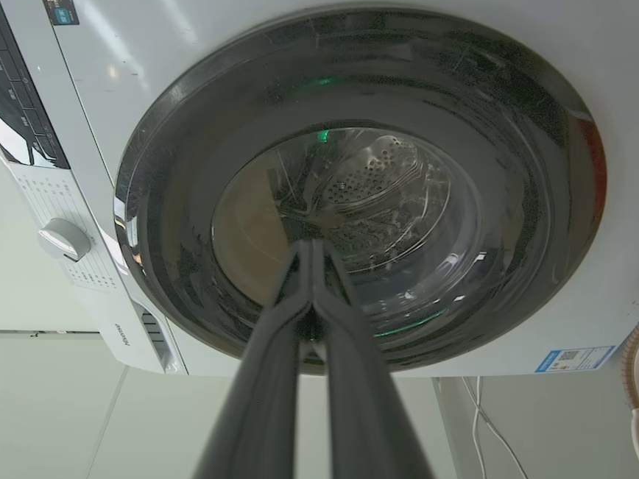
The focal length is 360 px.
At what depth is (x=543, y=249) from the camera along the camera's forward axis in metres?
0.39

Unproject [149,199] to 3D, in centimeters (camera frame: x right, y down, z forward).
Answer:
(-16.0, -3.8, 33.0)

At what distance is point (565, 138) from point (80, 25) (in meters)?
0.42

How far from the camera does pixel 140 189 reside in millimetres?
323

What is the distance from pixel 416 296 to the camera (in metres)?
0.51

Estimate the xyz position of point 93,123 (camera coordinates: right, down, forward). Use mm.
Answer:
(-219, -112, 334)

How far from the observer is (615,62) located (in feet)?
1.03

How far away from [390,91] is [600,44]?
0.20 metres

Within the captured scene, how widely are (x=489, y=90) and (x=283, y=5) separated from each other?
0.17m

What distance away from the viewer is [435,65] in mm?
261

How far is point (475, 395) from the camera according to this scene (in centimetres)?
120.6

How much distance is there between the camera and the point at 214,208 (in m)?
0.36

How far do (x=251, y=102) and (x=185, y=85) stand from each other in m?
0.05

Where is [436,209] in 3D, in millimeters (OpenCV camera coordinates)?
(139, -37, 436)

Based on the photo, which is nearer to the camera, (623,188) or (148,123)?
(148,123)

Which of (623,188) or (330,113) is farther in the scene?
(623,188)

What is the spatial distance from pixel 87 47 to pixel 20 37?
6.4 cm

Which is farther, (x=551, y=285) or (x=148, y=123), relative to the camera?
(x=551, y=285)

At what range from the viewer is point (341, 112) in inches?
11.52

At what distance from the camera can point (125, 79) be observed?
30.6 centimetres

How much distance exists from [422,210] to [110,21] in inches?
14.61
